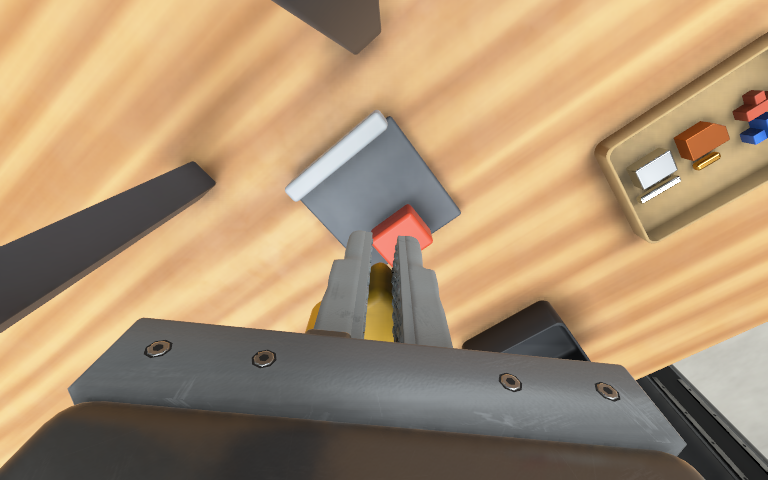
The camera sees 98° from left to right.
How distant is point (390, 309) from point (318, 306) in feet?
0.147

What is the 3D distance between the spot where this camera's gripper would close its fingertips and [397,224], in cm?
15.3

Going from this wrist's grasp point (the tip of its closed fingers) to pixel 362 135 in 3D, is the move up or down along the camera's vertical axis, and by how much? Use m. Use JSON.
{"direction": "up", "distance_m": 0.093}

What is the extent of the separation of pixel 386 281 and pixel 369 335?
0.026 m

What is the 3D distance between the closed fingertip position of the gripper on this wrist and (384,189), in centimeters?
17.6

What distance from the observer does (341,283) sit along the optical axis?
11.7cm

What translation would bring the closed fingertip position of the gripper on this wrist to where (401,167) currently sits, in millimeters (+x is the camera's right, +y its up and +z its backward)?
(17, 74, -158)

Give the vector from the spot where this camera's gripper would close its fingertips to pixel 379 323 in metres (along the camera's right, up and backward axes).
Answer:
(-0.001, -0.032, 0.012)

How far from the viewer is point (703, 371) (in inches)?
64.50

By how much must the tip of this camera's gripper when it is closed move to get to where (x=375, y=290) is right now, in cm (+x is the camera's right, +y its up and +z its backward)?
(-0.3, -1.6, 1.6)

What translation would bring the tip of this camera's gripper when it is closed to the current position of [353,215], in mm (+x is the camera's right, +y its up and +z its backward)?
(-30, 30, -179)

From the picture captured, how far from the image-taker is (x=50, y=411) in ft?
1.605

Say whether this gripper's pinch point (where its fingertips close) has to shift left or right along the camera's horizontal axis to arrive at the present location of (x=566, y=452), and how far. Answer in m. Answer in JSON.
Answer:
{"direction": "right", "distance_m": 0.031}

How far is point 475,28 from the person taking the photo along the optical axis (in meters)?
0.280

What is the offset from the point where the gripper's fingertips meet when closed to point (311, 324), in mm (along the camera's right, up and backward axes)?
(-34, -35, 1)

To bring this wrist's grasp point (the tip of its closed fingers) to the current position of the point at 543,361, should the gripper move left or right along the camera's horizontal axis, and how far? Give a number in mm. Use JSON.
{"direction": "right", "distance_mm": 37}

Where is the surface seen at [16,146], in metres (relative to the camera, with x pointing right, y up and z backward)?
(-0.352, 0.090, -0.324)

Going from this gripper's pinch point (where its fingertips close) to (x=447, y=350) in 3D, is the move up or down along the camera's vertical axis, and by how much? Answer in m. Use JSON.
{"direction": "down", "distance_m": 0.019}

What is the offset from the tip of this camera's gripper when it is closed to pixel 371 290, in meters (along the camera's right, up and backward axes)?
(-0.005, -0.017, 0.015)
